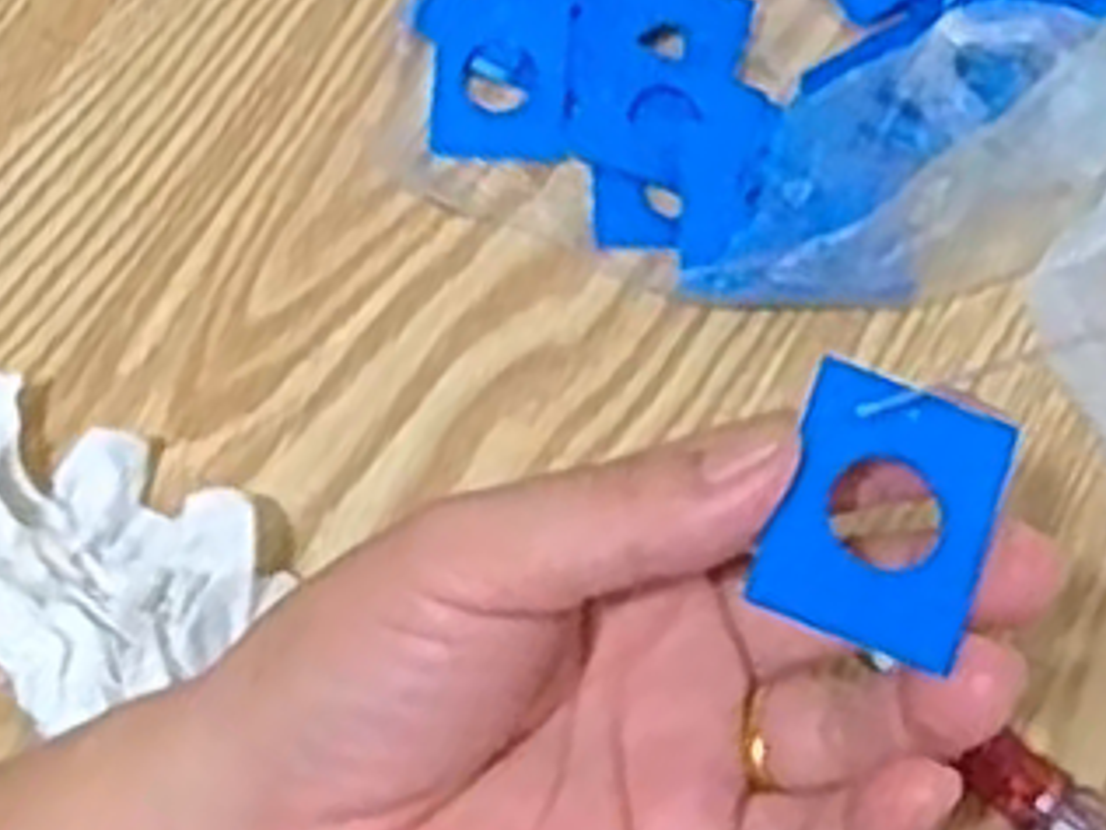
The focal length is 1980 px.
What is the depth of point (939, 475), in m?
0.29
